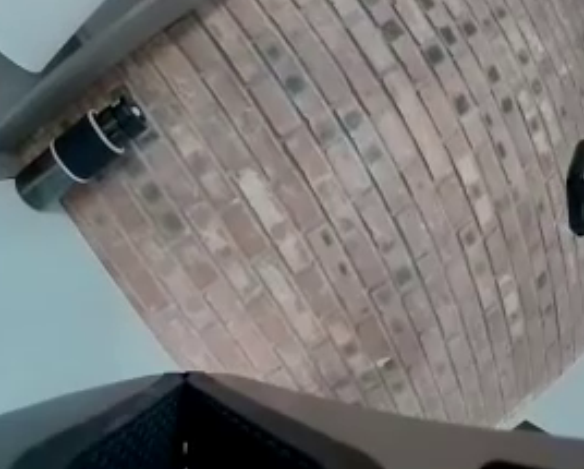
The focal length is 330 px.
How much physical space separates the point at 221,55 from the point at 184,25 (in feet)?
0.304

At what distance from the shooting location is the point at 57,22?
261mm

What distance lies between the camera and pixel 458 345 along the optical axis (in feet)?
2.658

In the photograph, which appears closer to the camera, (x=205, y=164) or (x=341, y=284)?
(x=205, y=164)

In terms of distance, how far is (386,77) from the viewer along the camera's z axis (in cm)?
62.7

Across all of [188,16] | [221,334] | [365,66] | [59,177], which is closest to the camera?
[59,177]

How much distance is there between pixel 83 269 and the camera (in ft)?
1.660

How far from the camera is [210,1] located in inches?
20.53

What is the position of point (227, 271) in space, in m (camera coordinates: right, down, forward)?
(-0.123, 0.074, 0.639)

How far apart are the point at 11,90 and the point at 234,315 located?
641 millimetres

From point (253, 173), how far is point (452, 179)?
419mm

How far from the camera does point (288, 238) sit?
651 mm

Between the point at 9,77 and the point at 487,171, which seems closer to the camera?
the point at 9,77

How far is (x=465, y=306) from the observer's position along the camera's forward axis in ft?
2.577

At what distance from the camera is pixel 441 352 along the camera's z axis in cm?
80.2

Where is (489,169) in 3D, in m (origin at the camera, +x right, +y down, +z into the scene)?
(0.440, -0.136, 0.721)

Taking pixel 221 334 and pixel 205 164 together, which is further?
pixel 221 334

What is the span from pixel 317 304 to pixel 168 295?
304 mm

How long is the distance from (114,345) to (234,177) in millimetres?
372

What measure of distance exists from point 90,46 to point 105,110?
0.332 feet

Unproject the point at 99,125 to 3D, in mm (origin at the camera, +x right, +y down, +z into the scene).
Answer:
(-282, -168, 420)

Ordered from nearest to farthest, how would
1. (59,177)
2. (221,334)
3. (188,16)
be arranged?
(59,177) < (188,16) < (221,334)

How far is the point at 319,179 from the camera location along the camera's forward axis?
639 millimetres
